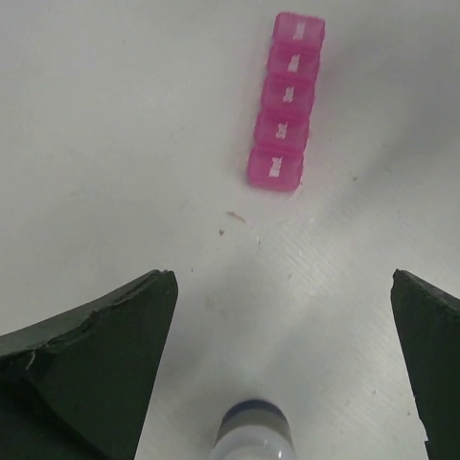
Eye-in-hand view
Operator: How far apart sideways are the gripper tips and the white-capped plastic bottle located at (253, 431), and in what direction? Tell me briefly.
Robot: Maybe 14 mm to the left.
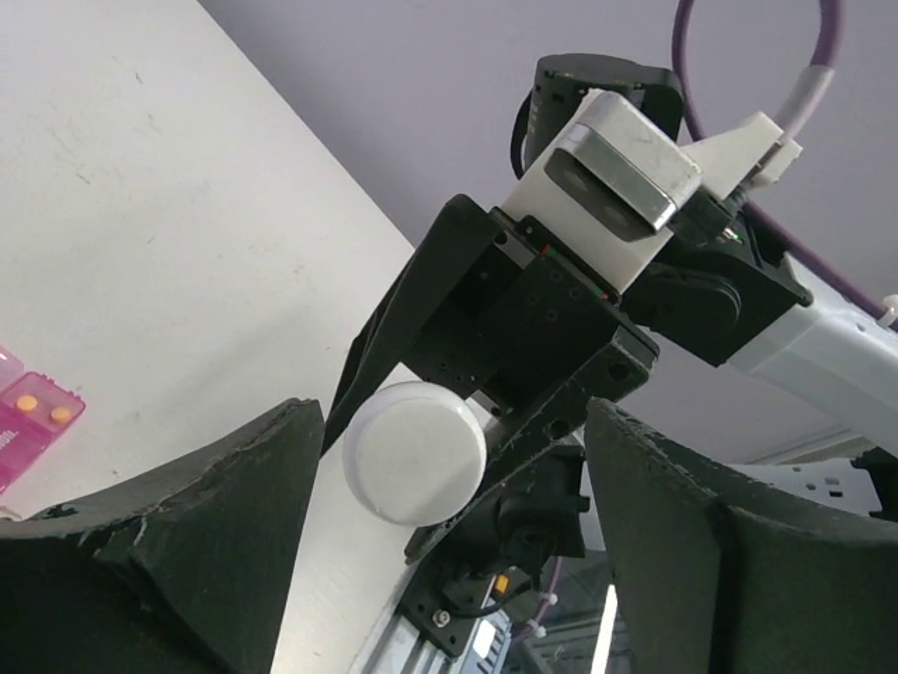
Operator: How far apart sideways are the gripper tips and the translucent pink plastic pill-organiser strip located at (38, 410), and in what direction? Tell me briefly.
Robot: Maybe 247 mm to the left.
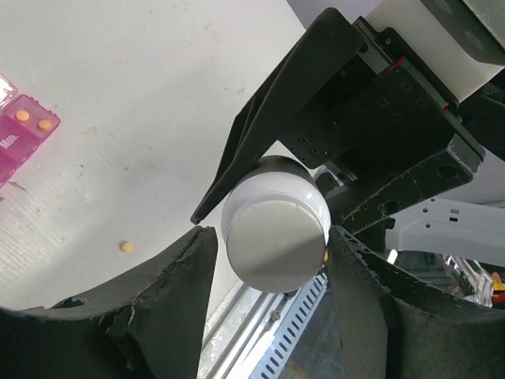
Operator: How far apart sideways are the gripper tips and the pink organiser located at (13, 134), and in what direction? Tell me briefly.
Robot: Maybe 222 mm to the left.
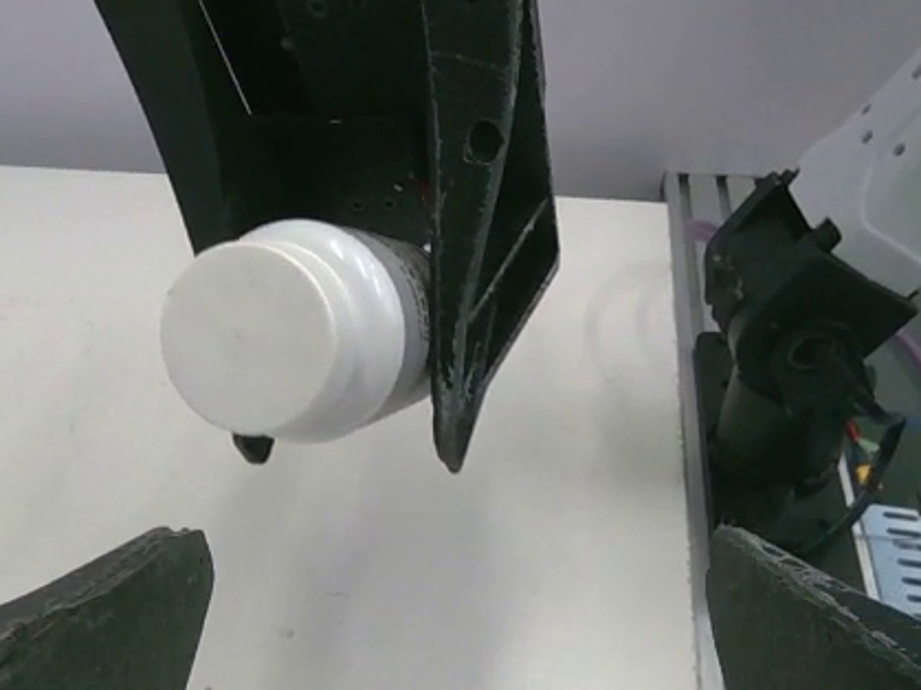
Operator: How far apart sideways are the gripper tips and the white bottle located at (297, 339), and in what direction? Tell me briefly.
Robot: Maybe 31 mm to the left.
